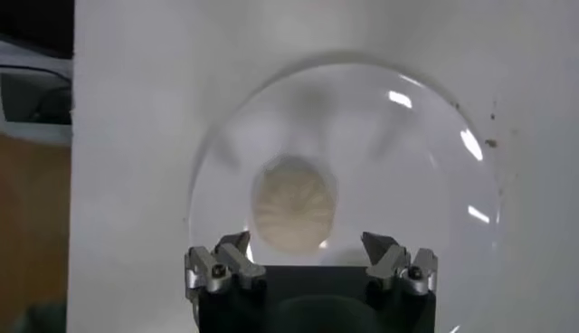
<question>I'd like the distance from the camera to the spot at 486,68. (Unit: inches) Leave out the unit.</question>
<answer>12.7</answer>
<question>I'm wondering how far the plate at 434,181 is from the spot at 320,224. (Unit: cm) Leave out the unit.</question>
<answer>13.0</answer>
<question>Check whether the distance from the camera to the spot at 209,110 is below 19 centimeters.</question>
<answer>no</answer>
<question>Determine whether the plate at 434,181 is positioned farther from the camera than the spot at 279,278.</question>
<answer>yes</answer>
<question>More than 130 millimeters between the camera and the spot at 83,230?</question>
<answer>yes</answer>
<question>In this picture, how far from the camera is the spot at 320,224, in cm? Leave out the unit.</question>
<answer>30.9</answer>
